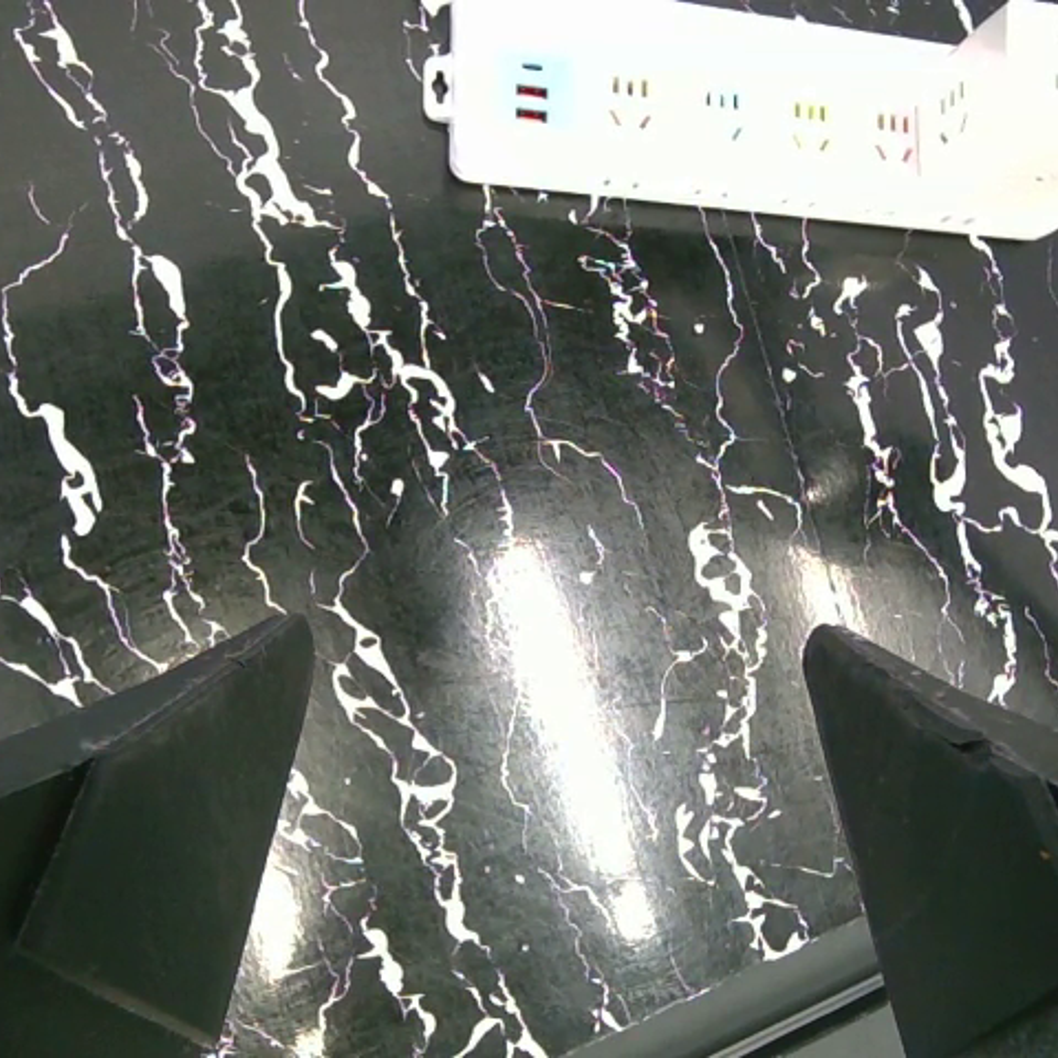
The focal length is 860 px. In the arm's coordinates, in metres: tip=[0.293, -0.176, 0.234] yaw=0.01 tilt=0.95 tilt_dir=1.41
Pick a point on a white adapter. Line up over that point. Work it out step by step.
White adapter: pixel (653, 100)
Spot straight below the gripper: (441, 616)
Offset right in the image ≈ 0.079 m
Offset up in the image ≈ 0.220 m
Image right, in the arm's axes = (cos(yaw), sin(yaw)) = (cos(0.01), sin(0.01)) = (1.000, 0.010)
Image up, in the arm's axes = (-sin(yaw), cos(yaw)) = (-0.010, 1.000)
Move = offset right * image right + offset up * image up = 0.079 * (1.000, 0.010) + 0.220 * (-0.010, 1.000) = (0.077, 0.221) m
Goal = tip + move = (0.293, -0.176) + (0.077, 0.221) = (0.370, 0.045) m
Distance to move = sqrt(0.077^2 + 0.221^2) = 0.234 m
Lined up already (within 0.02 m)? 0.234 >= 0.02, so no
